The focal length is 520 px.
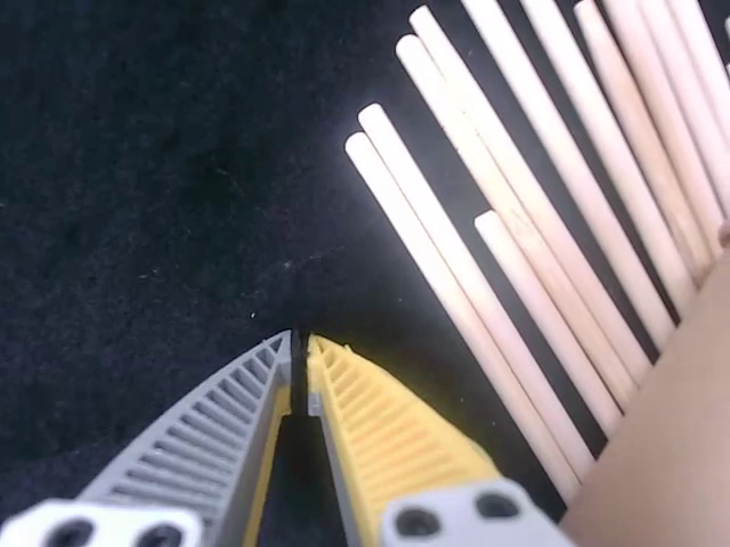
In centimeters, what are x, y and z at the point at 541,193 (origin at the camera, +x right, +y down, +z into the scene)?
(4.4, -1.7, 12.0)

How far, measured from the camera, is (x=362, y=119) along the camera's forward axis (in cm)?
12.1

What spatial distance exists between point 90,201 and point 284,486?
82 millimetres

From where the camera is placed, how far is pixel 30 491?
126 millimetres

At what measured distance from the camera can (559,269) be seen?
0.397 ft

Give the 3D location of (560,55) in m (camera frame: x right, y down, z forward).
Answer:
(0.048, -0.049, 0.119)

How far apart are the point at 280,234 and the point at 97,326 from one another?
0.05 m

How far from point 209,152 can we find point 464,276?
0.220 feet

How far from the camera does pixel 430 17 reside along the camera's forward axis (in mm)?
120

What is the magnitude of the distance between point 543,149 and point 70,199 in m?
0.11

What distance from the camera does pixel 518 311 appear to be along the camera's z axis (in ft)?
0.40

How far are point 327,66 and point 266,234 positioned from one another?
1.65 inches

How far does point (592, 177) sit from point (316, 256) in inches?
2.63

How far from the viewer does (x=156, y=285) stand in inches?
4.88

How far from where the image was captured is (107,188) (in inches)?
4.86

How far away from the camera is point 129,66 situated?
0.402 feet

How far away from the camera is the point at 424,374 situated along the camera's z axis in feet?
0.41

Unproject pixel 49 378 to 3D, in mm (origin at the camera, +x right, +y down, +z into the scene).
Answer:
(-73, 27, 125)
